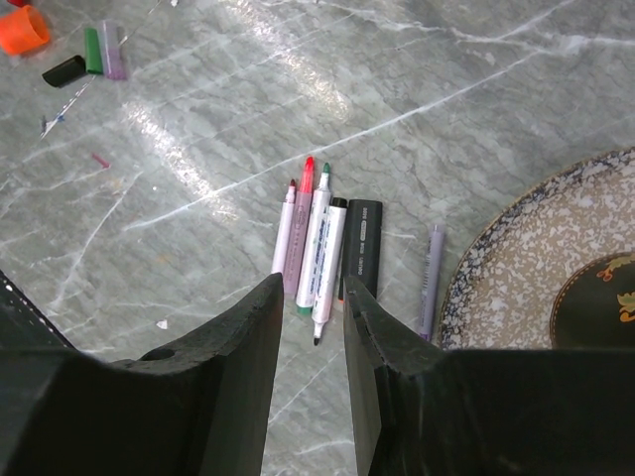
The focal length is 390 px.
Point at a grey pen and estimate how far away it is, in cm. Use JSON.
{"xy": [438, 232], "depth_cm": 27.5}
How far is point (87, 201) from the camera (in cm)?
30.6
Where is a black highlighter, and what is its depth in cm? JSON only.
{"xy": [362, 228], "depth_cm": 27.5}
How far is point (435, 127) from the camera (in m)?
0.276
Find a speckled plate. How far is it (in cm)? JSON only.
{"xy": [573, 220], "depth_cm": 26.5}
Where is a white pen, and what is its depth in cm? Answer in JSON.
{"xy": [314, 248], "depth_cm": 28.1}
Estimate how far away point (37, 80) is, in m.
0.299
